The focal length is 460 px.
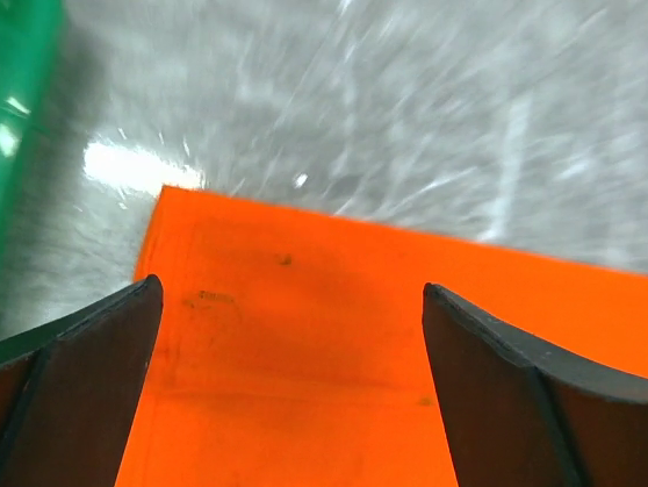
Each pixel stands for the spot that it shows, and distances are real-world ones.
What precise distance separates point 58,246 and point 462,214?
0.820ft

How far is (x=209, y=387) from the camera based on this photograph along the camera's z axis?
26.5 centimetres

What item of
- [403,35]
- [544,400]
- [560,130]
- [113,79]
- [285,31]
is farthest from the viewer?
[560,130]

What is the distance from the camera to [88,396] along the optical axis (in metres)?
0.101

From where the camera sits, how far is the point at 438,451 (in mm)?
315

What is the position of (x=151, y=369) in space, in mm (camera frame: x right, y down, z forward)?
(-97, 70, 252)

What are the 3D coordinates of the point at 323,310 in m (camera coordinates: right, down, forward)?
(-0.001, 0.041, 0.282)

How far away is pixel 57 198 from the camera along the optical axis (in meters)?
0.239

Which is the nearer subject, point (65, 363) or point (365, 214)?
point (65, 363)

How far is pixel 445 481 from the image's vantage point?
31.8 centimetres

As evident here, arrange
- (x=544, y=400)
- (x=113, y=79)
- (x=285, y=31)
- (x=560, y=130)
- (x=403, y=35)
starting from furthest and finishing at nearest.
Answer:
(x=560, y=130) > (x=403, y=35) > (x=285, y=31) > (x=113, y=79) > (x=544, y=400)

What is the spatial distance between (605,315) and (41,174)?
39.2 centimetres

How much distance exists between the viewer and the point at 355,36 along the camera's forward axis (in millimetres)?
282

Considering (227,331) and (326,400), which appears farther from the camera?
(326,400)

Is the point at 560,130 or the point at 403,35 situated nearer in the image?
the point at 403,35

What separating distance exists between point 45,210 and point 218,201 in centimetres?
9.2

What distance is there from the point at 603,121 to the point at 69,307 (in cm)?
38.4

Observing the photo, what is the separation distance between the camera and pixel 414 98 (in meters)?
0.296

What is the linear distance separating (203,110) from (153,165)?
42 millimetres

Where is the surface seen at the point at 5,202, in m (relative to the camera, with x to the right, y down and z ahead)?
(-0.134, -0.017, 0.184)

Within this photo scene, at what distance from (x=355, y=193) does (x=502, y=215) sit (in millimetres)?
110

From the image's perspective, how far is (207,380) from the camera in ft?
0.866

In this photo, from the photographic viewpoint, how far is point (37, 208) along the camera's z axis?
0.774 feet
